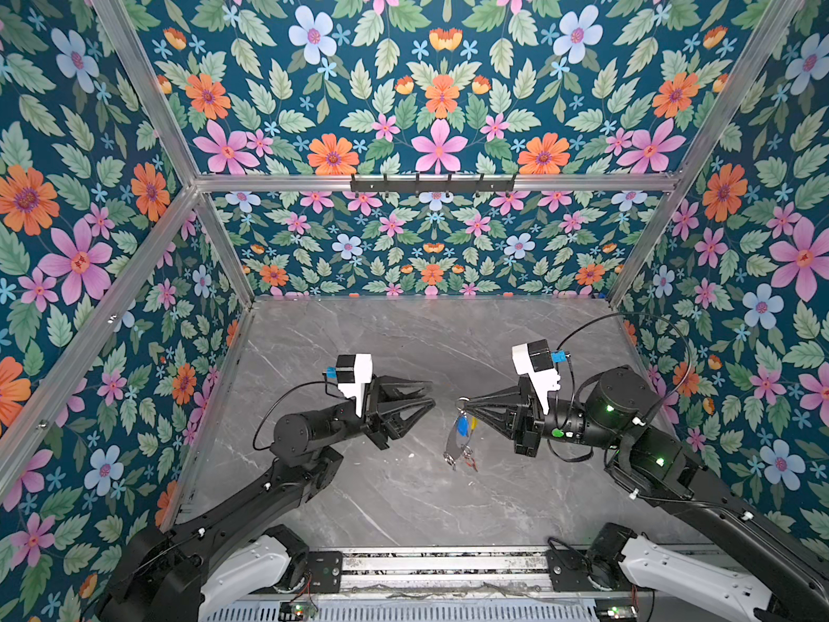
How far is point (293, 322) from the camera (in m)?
1.183
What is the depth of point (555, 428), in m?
0.510
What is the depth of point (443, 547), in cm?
78.7
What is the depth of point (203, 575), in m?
0.447
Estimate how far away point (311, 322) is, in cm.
117.7
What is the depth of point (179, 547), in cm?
42.9
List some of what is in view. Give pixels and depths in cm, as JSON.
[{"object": "aluminium front rail", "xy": [474, 576], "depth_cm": 76.5}]
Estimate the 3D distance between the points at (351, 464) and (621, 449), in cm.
60.4
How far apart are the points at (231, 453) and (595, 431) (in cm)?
80.6
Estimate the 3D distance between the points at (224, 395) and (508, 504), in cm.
77.3
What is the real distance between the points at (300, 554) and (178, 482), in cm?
44.2
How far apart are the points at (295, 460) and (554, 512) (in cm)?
59.6
